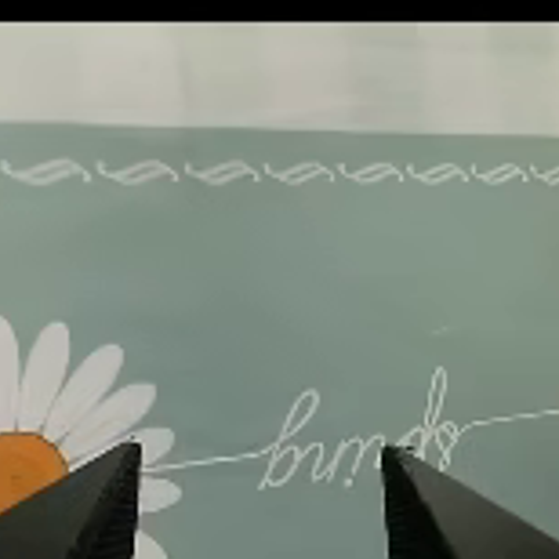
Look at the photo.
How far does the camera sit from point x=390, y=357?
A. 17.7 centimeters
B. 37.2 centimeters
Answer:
B
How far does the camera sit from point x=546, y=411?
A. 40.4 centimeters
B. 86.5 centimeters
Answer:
A
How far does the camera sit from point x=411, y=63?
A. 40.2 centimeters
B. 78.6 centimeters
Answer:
A
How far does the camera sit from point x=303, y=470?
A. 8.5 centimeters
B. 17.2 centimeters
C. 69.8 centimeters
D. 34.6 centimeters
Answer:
D
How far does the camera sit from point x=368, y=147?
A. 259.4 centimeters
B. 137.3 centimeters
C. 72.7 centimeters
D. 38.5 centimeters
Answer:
D
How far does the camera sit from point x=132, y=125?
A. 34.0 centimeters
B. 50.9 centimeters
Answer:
A
